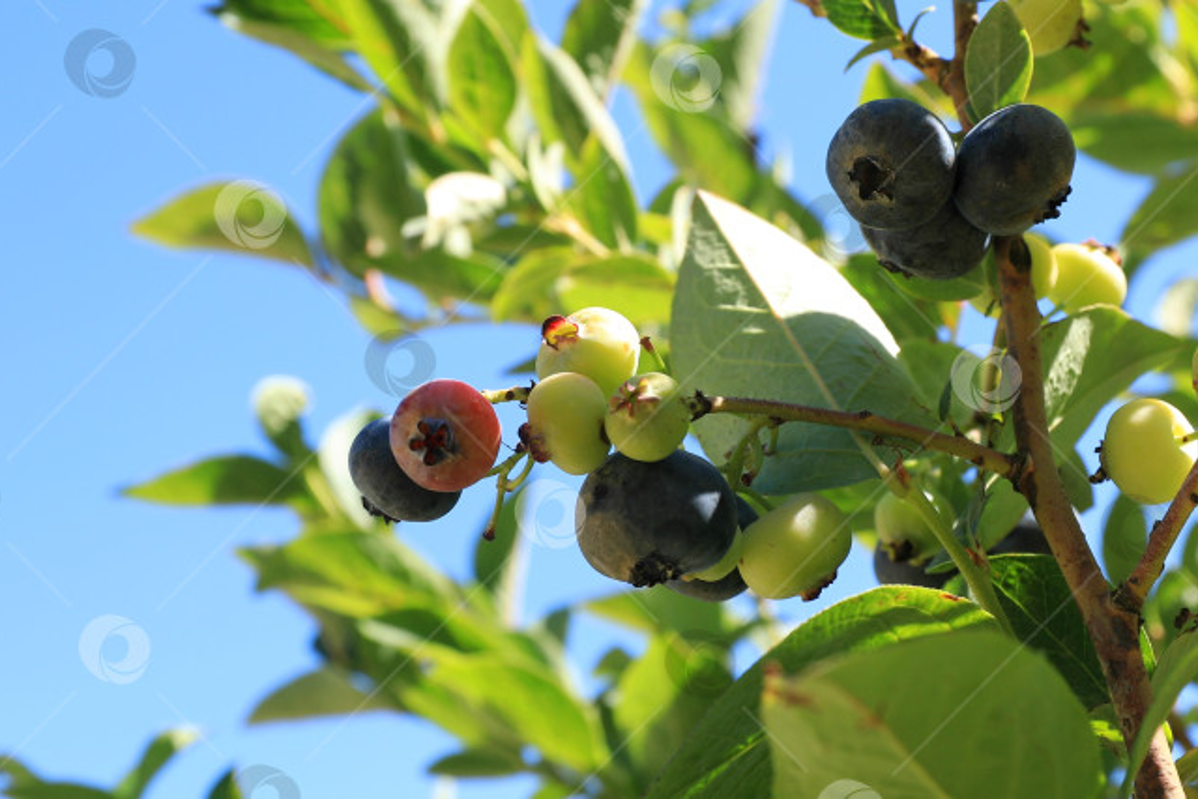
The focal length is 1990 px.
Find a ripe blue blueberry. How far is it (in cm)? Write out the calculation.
Location: (654, 517)
Opposite edges: (575, 526), (734, 508)
Apparent size = √((734 - 575)² + (526 - 508)²) = 160 px
Actual size ≈ 1.4 cm
Depth = focal length × actual size / apparent size = 1990 × 1.4 / 160 = 17.4 cm
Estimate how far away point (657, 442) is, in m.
0.176
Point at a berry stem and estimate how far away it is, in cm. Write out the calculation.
Location: (856, 423)
Opposite edges: (687, 397), (1013, 461)
Apparent size = √((1013 - 687)² + (461 - 397)²) = 332 px
Actual size ≈ 2.9 cm
Depth = focal length × actual size / apparent size = 1990 × 2.9 / 332 = 17.4 cm
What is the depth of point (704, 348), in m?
0.200
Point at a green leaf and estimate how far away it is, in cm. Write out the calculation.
Location: (779, 345)
Opposite edges: (697, 203), (865, 476)
Apparent size = √((865 - 697)² + (476 - 203)²) = 321 px
Actual size ≈ 3.2 cm
Depth = focal length × actual size / apparent size = 1990 × 3.2 / 321 = 19.8 cm
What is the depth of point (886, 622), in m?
0.173
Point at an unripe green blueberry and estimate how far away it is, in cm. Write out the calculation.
Location: (1148, 450)
Opposite edges: (1144, 399), (1152, 504)
Apparent size = √((1152 - 1144)² + (504 - 399)²) = 105 px
Actual size ≈ 1.0 cm
Depth = focal length × actual size / apparent size = 1990 × 1.0 / 105 = 19.0 cm
